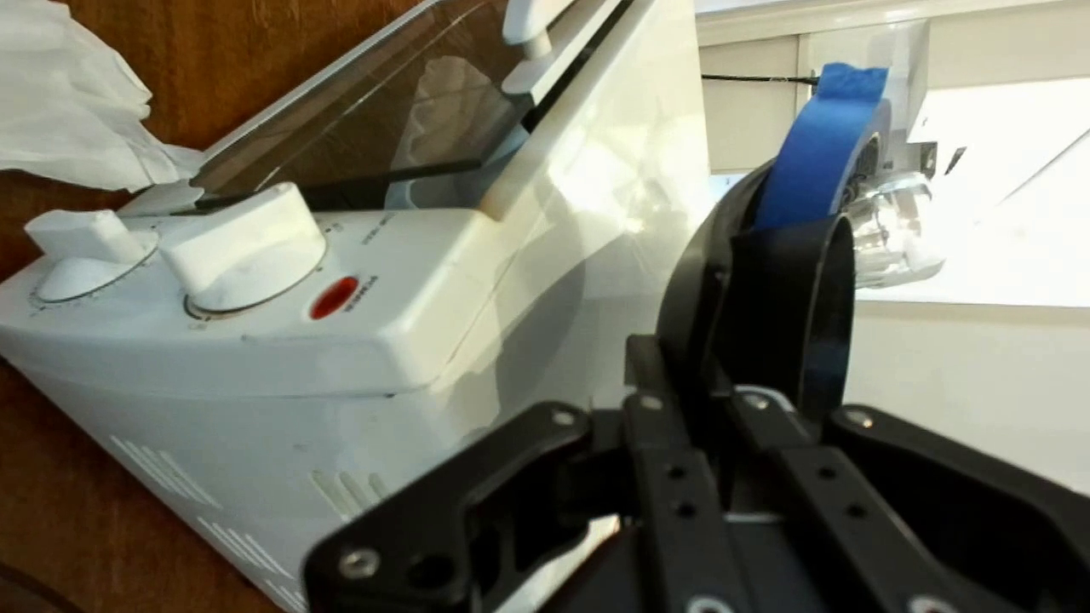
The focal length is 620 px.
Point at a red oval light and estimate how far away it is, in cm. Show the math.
Position in the image: (338, 292)
Edges: (313, 318), (354, 277)
Size in pixels = sqrt((354 - 313)^2 + (318 - 277)^2) = 58 px
Actual size ≈ 1.5 cm
Depth = focal length * actual size / size in pixels = 620 * 1.5 / 58 = 16.0 cm
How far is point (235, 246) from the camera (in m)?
0.169
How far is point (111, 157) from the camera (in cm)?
22.5
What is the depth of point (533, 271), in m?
0.199
